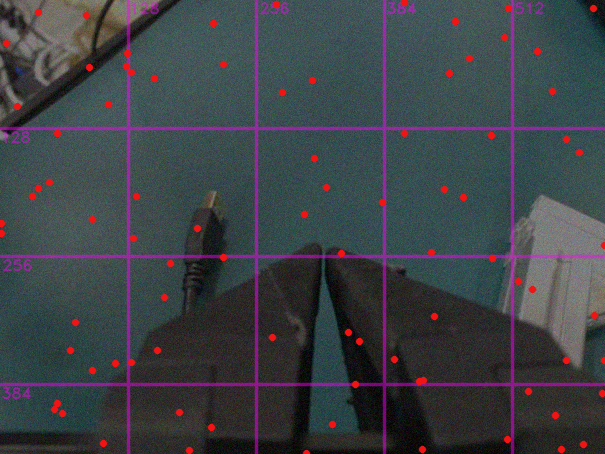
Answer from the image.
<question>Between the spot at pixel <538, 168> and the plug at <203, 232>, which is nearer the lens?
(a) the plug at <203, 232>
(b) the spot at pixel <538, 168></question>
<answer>a</answer>
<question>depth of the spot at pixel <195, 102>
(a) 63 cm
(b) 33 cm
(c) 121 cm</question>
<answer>b</answer>
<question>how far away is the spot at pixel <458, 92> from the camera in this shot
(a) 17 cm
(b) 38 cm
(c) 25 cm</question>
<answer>b</answer>
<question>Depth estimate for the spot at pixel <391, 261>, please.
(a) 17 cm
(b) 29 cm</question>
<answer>b</answer>
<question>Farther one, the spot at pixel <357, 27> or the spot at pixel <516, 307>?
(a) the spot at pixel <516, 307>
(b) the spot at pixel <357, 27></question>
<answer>b</answer>
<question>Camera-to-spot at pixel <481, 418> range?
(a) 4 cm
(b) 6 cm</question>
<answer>b</answer>
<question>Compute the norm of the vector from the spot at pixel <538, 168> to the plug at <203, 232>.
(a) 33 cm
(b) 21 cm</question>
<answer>b</answer>
